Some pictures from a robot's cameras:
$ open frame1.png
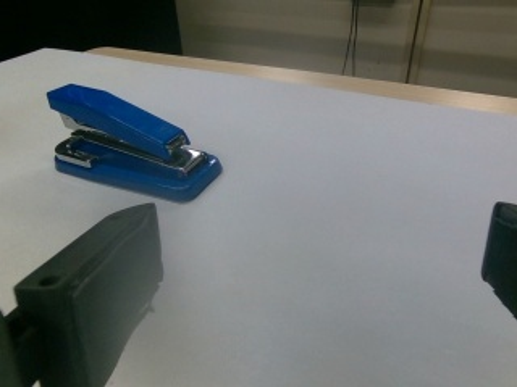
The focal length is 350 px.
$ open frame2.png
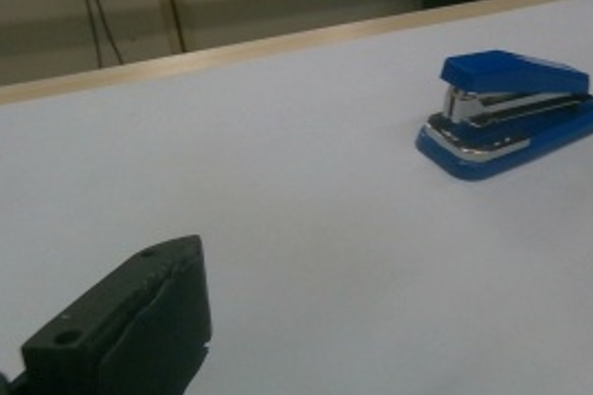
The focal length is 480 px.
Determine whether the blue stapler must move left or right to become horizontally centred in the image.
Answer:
left
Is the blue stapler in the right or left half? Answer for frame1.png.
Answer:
left
